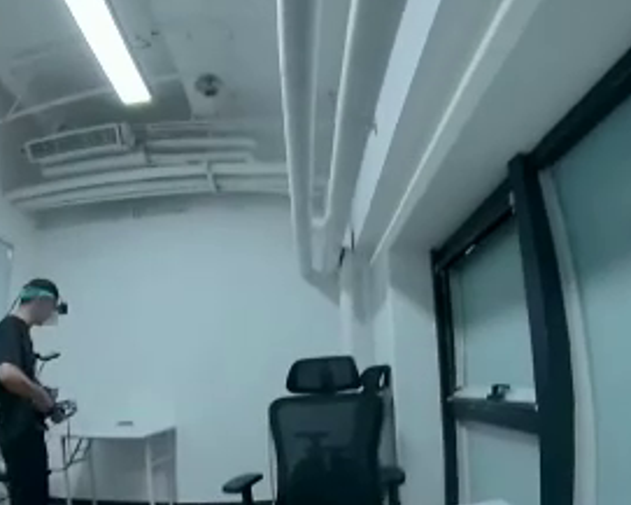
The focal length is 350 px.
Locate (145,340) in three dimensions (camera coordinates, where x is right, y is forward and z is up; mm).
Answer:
(-1488, 2899, -706)

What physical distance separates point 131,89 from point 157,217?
4.669 feet

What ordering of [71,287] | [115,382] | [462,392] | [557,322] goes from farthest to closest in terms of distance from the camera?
[71,287], [115,382], [462,392], [557,322]

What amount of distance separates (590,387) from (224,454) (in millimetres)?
2679

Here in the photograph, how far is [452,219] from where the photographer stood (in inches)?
65.80

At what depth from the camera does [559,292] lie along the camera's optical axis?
3.184 ft

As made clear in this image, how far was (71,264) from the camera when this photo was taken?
316.7 centimetres

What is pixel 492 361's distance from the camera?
1415 mm

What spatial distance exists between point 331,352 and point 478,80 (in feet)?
7.88

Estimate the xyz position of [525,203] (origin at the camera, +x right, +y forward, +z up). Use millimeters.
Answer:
(707, 1099, 197)

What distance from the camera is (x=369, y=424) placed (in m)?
1.39

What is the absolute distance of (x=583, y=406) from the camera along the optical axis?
0.81m

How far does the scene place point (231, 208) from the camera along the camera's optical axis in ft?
11.16

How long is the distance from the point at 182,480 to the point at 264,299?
168.7 centimetres

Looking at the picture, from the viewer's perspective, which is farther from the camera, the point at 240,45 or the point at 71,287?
the point at 71,287

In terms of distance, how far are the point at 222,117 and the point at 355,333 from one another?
2173mm

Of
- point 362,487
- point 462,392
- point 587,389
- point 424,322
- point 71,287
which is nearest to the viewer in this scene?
point 587,389

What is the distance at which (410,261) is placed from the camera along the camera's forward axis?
79.71 inches

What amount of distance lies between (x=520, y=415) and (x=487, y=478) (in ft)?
1.82

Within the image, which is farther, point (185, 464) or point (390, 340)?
point (185, 464)

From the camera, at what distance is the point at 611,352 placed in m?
0.74

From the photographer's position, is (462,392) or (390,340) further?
(390,340)

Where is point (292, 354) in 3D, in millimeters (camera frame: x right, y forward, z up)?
(-210, 2882, -850)
